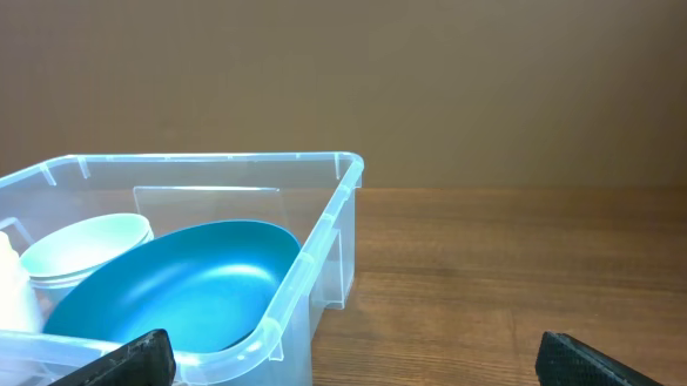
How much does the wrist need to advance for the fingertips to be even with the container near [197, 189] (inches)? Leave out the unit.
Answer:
13.0
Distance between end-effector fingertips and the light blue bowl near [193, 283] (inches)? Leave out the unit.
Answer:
13.4
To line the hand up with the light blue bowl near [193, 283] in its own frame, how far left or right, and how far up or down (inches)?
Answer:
6.9 left, 6.2 down
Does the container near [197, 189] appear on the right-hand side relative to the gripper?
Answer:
no
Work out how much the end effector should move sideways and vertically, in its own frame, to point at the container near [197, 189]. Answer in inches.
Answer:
7.6 left, 3.4 down
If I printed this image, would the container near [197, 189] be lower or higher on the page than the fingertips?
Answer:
higher
